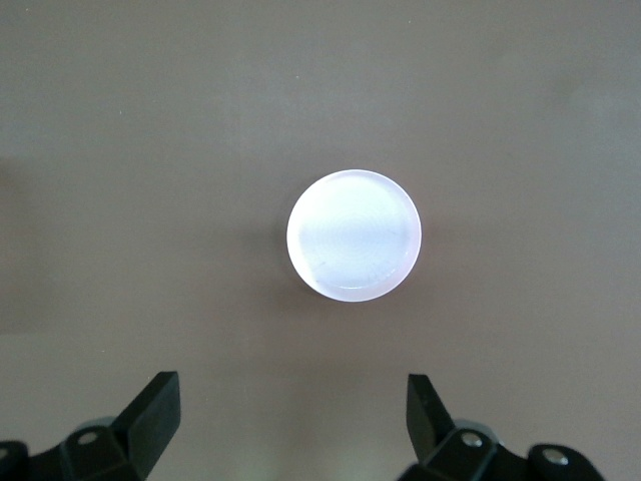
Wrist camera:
What horizontal-and-vertical displacement aligns the gripper with the pink plate located at (x=354, y=234)? Give it in meters. right by 0.058, up by 0.025
